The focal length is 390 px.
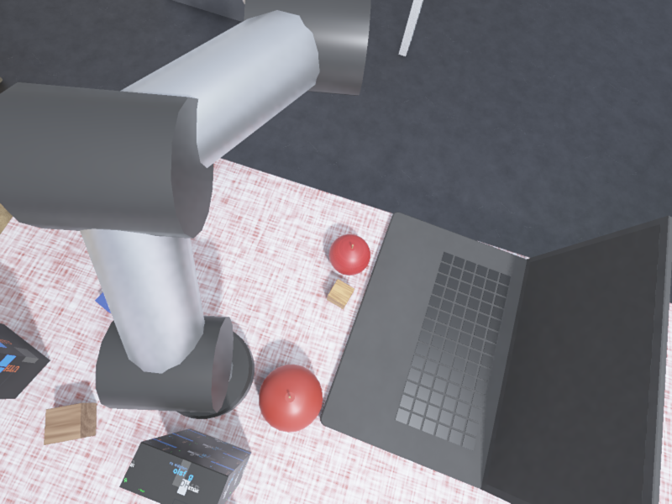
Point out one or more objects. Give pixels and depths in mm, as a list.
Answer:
- laptop (514, 363): 555 mm
- box (186, 469): 355 mm
- cube (340, 294): 570 mm
- block (70, 422): 476 mm

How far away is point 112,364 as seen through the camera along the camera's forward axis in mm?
337

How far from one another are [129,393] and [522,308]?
52.5 cm

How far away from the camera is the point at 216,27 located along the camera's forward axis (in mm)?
1654

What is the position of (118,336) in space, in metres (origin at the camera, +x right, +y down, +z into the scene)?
(-0.193, 0.075, 0.347)

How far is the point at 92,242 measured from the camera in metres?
0.257

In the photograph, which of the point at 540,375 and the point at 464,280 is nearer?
the point at 540,375

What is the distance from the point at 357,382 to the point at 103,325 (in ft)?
1.209

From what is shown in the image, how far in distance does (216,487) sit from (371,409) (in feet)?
0.789

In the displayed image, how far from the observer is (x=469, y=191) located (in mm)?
1467

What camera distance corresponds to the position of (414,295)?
59.6 cm

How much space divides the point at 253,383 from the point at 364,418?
16.1 centimetres

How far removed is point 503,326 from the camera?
59.0 cm

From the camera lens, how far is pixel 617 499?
1.183 ft

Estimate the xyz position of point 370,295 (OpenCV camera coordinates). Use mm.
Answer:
(53, 65, 591)

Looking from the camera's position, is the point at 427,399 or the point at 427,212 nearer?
the point at 427,399

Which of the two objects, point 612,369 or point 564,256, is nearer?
point 612,369

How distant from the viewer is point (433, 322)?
58.3cm
